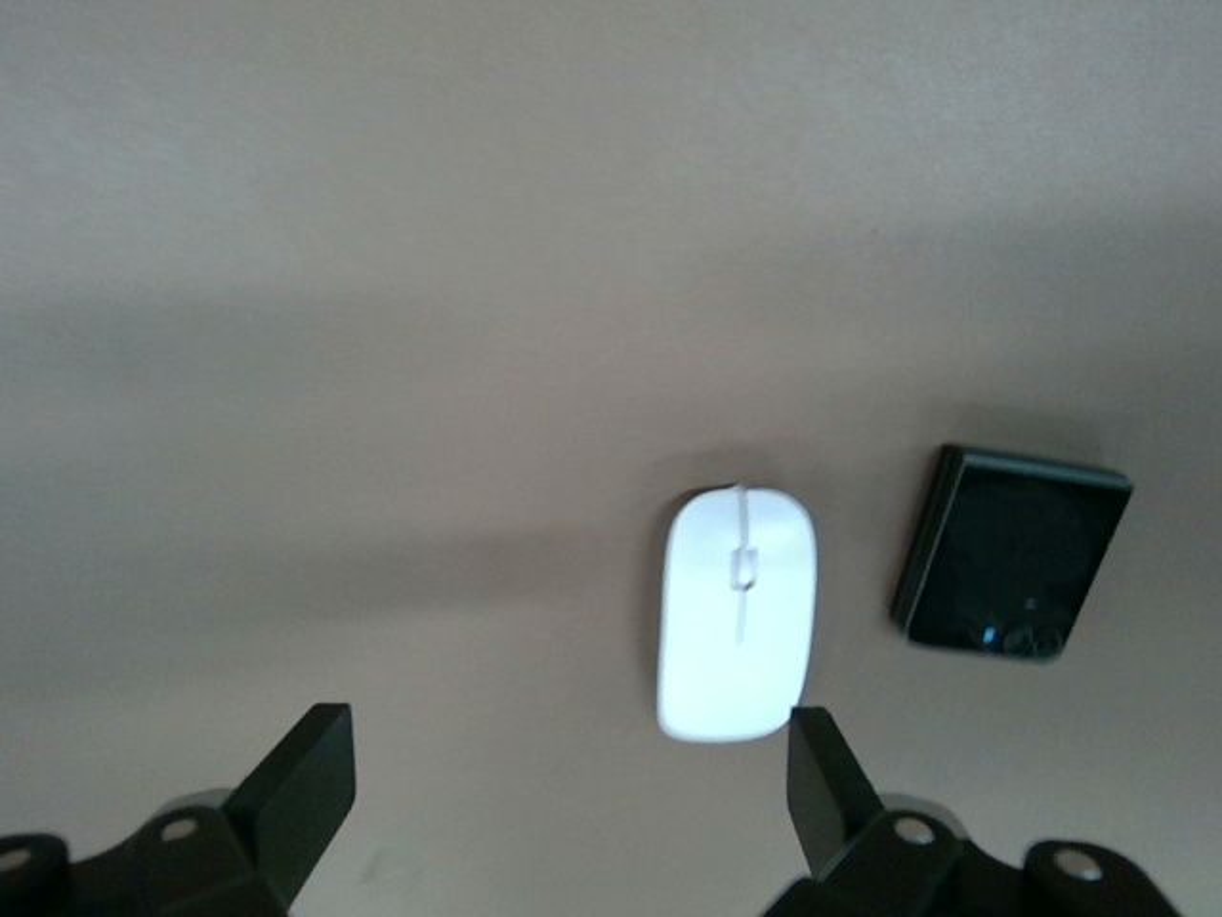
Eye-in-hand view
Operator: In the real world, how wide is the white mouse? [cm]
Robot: 5.7
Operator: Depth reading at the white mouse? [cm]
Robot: 27.2
